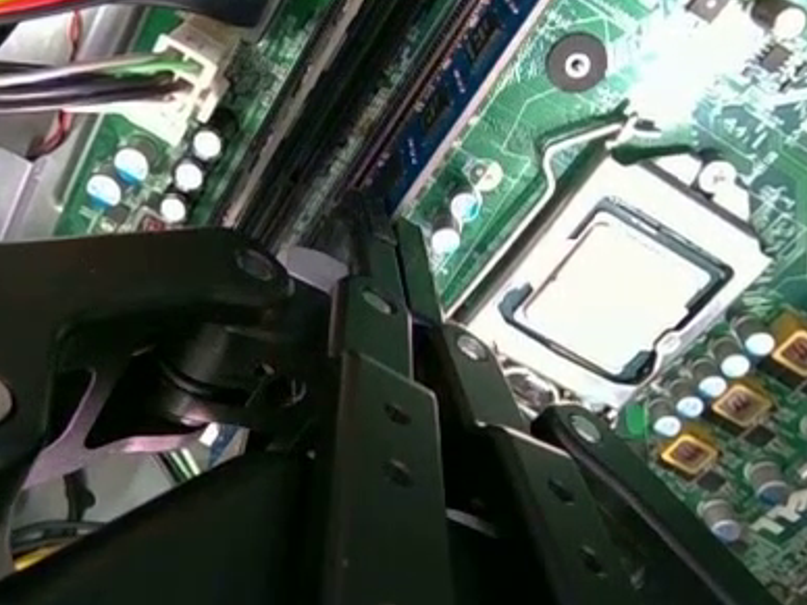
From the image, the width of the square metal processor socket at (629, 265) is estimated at 55 mm.
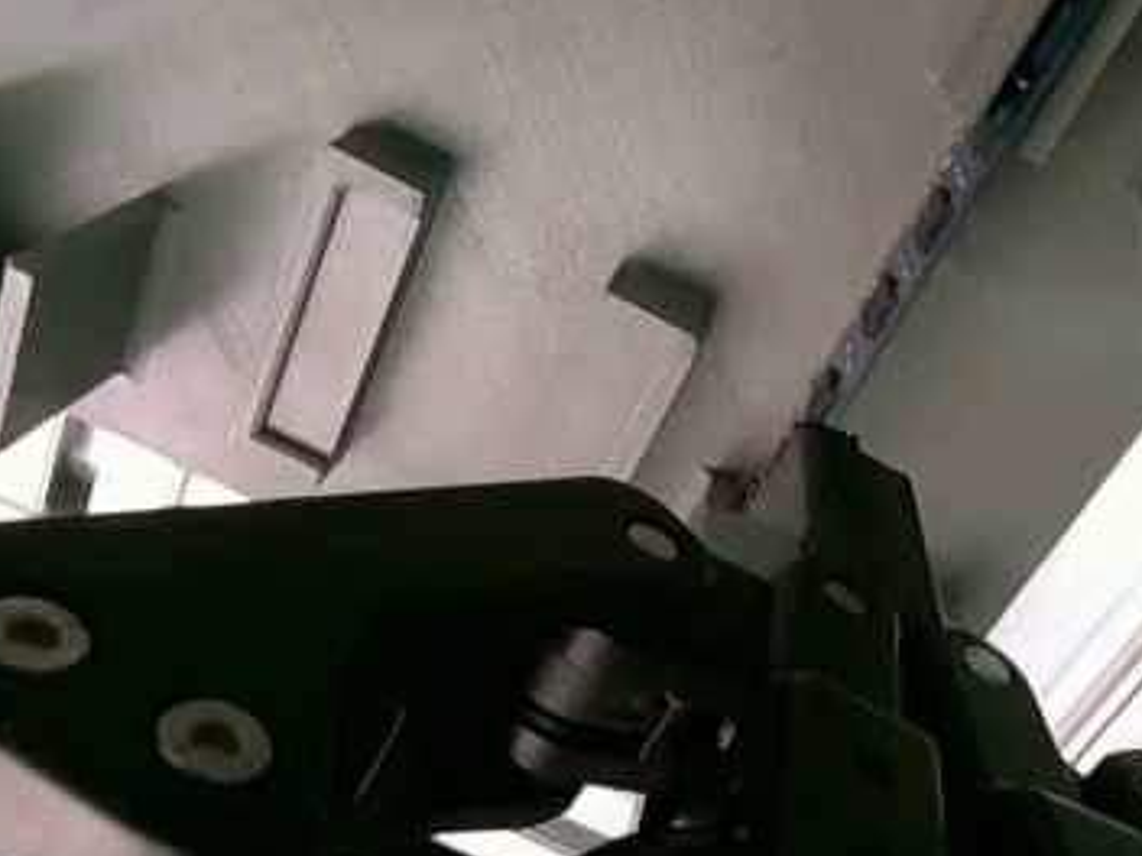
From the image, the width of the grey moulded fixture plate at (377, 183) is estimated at 18 mm.
